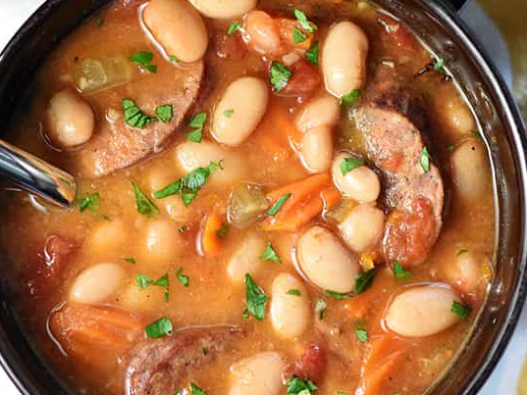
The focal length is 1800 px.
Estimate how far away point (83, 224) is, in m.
0.40
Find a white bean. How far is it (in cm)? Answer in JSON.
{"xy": [344, 58], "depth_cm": 39.8}
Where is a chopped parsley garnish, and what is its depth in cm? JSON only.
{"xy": [189, 182], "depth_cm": 39.9}
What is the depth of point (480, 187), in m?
0.41
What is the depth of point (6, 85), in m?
0.40
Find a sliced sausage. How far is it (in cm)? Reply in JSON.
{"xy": [402, 170], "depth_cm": 39.9}
